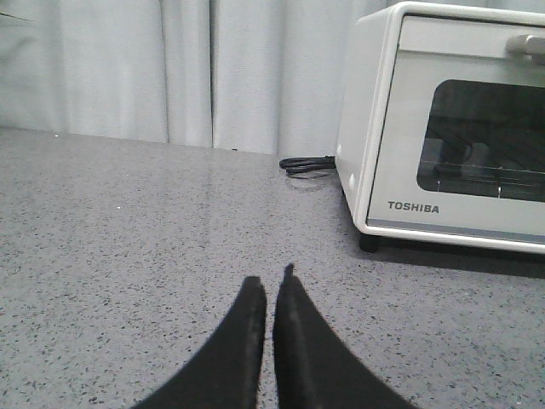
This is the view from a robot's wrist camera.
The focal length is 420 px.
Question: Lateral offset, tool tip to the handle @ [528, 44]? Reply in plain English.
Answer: Roughly 6.9 inches to the right for the handle @ [528, 44].

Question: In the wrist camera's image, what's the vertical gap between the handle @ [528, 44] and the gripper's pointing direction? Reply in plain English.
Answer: 2.4 inches up.

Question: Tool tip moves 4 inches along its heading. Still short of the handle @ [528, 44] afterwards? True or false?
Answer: True

